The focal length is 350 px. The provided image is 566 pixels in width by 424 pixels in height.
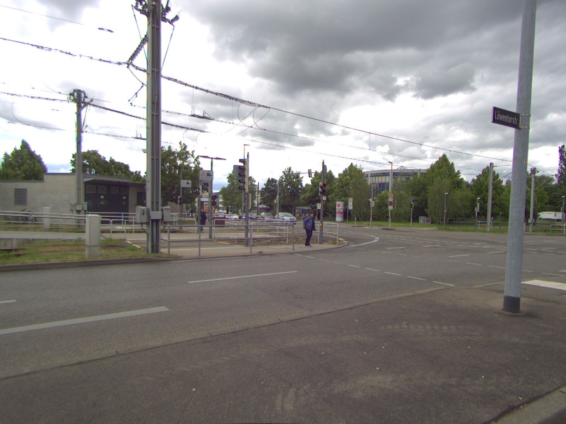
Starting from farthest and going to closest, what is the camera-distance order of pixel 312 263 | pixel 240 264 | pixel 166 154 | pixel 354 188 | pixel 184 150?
pixel 354 188
pixel 184 150
pixel 166 154
pixel 312 263
pixel 240 264

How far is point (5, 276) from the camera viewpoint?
7047mm

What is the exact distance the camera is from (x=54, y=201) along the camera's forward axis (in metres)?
26.4

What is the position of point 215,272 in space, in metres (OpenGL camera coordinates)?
(-1.59, -1.37, -8.15)

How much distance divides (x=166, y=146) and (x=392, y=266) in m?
26.4

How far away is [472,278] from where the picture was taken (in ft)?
27.2

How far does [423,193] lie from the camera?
64.5 meters

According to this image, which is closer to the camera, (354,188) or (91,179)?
(91,179)

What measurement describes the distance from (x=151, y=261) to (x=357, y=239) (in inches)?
491

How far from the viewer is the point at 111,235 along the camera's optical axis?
52.4ft

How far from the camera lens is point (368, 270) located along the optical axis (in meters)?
9.17

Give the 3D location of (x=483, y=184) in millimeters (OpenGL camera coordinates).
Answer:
(37888, 4885, -68178)

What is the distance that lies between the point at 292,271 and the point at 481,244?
44.8ft

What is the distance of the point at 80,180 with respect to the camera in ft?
84.6

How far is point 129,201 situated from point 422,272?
28.7 m

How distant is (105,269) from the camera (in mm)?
8155

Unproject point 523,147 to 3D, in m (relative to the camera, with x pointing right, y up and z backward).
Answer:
(3.48, 0.89, -5.26)

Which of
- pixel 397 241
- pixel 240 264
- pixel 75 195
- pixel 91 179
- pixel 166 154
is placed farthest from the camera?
pixel 166 154

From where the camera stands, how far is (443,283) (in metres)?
7.02

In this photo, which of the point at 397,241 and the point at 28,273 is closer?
the point at 28,273

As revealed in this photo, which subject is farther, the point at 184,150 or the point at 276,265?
the point at 184,150

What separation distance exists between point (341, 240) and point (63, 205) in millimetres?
21831

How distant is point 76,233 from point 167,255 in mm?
8477
